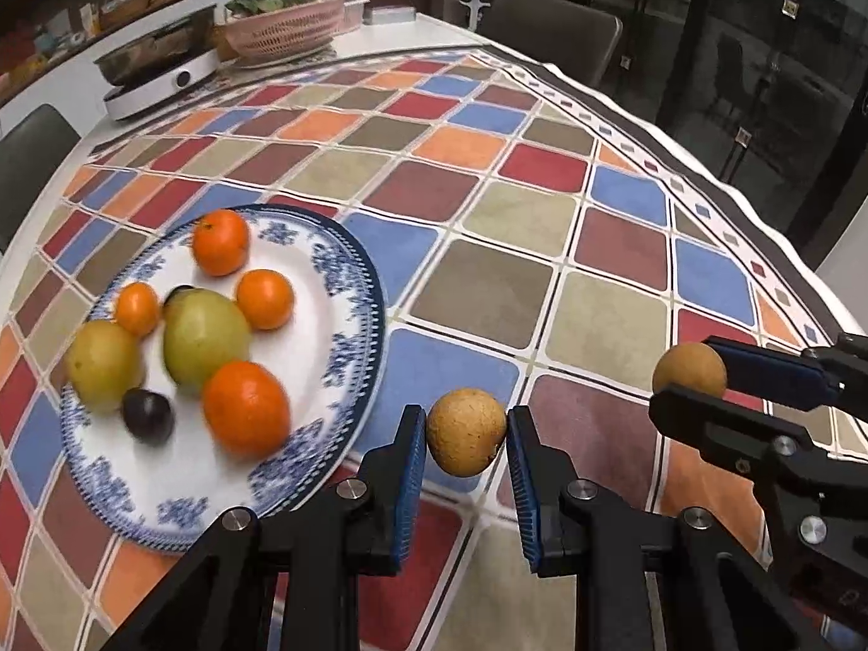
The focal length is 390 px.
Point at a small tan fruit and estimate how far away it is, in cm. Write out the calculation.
Position in the image: (464, 418)
Opposite edges: (428, 415), (499, 446)
Apparent size = sqrt((499 - 428)**2 + (446 - 415)**2) = 77 px
Real size ~ 2.4 cm
Distance from the camera = focal length * real size / apparent size = 390 * 2.4 / 77 = 12.2 cm
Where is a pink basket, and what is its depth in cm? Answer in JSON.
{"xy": [300, 28], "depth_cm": 45.2}
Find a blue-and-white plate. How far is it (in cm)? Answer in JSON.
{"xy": [156, 495], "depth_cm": 12.2}
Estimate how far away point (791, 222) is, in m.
0.875
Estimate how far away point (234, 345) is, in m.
0.148
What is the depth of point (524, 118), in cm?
36.7
